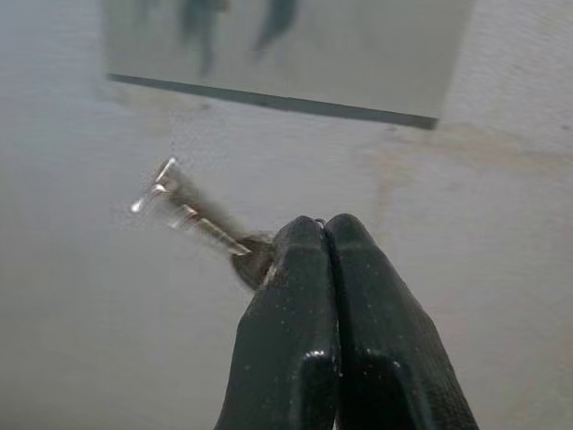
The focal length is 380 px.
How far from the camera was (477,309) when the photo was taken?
40.7 centimetres

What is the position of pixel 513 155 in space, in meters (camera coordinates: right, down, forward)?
(0.202, -0.053, 0.330)

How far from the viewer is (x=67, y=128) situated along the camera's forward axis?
1.263 ft

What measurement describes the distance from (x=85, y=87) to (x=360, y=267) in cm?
38.0

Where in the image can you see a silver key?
(190, 215)

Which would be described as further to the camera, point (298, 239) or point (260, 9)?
point (260, 9)

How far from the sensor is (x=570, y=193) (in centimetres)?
33.9

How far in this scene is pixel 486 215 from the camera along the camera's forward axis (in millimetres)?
358

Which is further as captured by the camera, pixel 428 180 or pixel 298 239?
pixel 428 180

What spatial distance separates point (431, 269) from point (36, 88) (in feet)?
1.44

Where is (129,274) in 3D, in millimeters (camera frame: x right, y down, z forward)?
(-191, 72, 456)

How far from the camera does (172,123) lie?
1.189 feet

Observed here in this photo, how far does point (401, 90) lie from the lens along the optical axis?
1.036ft

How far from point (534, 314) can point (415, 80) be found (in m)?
0.28

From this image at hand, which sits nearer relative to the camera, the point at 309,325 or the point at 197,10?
the point at 309,325

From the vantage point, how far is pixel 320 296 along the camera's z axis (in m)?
0.07

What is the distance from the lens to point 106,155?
0.39 meters

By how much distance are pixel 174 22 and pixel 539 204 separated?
0.37 m
